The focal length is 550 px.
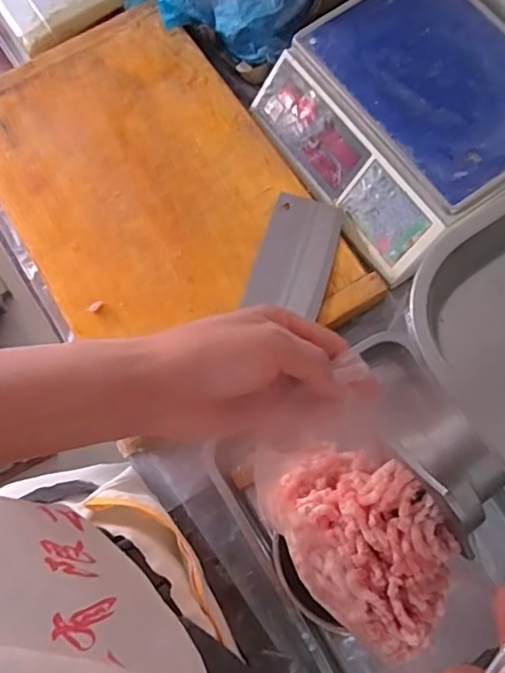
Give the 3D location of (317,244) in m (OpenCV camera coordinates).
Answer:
(0.084, -0.118, 0.711)

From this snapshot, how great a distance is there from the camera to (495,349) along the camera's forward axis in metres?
0.308

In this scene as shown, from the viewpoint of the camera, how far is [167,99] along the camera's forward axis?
0.828 metres

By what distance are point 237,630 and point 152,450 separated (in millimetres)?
232

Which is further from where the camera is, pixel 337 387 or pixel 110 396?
pixel 337 387

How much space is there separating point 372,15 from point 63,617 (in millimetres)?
777

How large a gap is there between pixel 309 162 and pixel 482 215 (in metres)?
0.511

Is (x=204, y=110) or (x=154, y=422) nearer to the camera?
(x=154, y=422)

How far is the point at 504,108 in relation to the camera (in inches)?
26.19

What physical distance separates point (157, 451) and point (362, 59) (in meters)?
0.559

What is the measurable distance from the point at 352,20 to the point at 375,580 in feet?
2.281

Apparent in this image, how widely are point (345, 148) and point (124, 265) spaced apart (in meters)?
0.325

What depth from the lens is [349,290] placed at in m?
0.689

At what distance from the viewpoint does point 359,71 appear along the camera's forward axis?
0.708 metres

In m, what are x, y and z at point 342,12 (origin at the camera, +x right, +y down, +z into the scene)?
(0.122, -0.432, 0.756)

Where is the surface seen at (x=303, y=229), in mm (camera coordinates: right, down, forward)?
(67, -138, 721)

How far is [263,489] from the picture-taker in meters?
0.475

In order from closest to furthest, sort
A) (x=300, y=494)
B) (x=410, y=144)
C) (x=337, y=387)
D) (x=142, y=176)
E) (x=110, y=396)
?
(x=110, y=396)
(x=337, y=387)
(x=300, y=494)
(x=410, y=144)
(x=142, y=176)

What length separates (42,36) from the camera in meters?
0.899

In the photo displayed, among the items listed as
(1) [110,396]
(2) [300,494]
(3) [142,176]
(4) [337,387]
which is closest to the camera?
(1) [110,396]

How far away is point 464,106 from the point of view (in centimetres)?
68.0

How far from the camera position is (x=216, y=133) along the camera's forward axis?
80.0 centimetres

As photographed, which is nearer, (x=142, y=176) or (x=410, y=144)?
(x=410, y=144)
